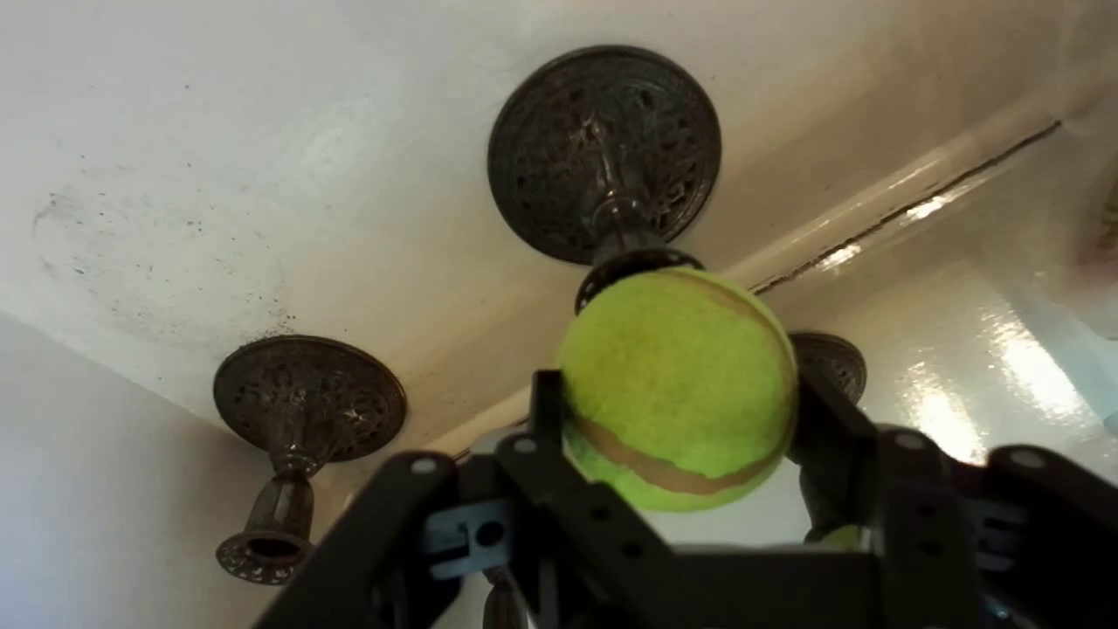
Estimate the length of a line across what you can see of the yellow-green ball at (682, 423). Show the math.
Actual size ≈ 6.0 cm
Opposite edges: (669, 268), (690, 511)
Size in the image = sqrt((690 - 669)^2 + (511 - 268)^2) = 244 px
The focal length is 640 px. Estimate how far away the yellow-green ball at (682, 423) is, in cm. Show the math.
Depth = focal length * actual size / size in the image = 640 * 6.0 / 244 = 15.7 cm
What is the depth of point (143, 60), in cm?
21.4
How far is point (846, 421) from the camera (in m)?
0.134
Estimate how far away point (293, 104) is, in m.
0.228
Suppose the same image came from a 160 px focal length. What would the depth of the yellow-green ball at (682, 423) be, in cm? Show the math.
Depth = focal length * actual size / size in the image = 160 * 6.0 / 244 = 3.9 cm
